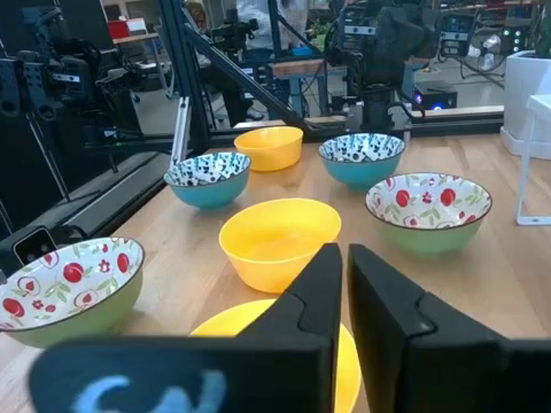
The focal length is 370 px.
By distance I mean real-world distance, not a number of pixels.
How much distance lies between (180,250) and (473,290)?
35.6cm

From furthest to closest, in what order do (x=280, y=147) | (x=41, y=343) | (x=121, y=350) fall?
(x=280, y=147), (x=41, y=343), (x=121, y=350)

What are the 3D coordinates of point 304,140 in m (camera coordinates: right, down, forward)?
(0.067, -0.146, 0.829)

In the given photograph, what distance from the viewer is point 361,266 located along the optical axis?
8.9 centimetres

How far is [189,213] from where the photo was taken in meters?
0.603

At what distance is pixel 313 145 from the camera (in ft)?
2.643

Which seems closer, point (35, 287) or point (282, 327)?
point (282, 327)

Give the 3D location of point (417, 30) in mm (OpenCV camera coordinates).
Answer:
(191, -237, 486)

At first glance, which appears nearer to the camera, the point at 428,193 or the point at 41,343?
the point at 41,343

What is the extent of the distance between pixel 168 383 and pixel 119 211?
0.651 metres

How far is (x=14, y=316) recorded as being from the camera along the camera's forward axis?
32.3 cm

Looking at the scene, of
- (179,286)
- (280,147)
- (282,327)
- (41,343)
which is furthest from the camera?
(280,147)

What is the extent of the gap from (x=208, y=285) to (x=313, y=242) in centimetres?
12.9

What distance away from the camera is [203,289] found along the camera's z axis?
0.424 meters

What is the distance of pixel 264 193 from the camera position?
628mm

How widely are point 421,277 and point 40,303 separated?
360mm

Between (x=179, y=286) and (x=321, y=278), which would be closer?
(x=321, y=278)

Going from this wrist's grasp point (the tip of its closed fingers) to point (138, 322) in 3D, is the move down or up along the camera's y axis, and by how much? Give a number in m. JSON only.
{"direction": "down", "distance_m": 0.099}

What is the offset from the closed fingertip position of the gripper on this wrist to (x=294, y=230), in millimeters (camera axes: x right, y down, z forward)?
(3, 8, 327)

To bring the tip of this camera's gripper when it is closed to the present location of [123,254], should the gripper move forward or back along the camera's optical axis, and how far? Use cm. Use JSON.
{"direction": "forward", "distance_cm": 25.8}

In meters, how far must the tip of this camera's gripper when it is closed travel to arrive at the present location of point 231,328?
0.200

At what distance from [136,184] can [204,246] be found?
0.319 metres

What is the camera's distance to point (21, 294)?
1.123ft

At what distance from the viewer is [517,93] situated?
0.590 m

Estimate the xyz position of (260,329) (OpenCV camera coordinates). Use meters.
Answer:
(-0.002, 0.020, 0.061)

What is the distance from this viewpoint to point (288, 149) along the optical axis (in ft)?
2.239

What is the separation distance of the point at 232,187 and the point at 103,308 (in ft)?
0.923
